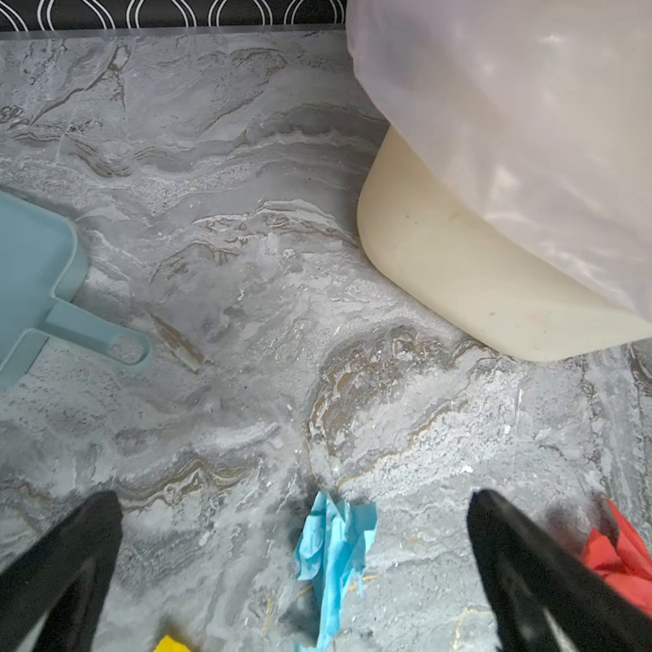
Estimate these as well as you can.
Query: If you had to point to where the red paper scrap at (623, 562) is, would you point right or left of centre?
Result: Right
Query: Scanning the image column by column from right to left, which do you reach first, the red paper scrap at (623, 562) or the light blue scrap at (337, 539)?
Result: The red paper scrap
